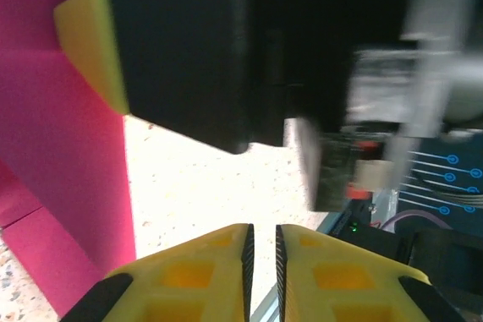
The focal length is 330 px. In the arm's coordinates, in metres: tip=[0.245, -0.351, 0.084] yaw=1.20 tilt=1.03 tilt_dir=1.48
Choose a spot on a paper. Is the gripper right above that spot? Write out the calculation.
Paper: pixel (57, 153)
Going straight down, the gripper lands at: (114, 182)
Offset right in the image ~ -0.020 m
Offset up in the image ~ 0.017 m
Image right, in the arm's axes = (cos(yaw), sin(yaw)) = (cos(1.20), sin(1.20)) = (0.362, 0.932)
Image up, in the arm's axes = (-sin(yaw), cos(yaw)) = (-0.932, 0.362)
Move = offset right * image right + offset up * image up = -0.020 * (0.362, 0.932) + 0.017 * (-0.932, 0.362) = (-0.023, -0.012) m
New position = tip + move = (0.245, -0.351) + (-0.023, -0.012) = (0.222, -0.363) m
Distance to move = sqrt((-0.023)**2 + (-0.012)**2) = 0.026 m
Lined up (within 0.02 m)? 0.026 >= 0.02, so no
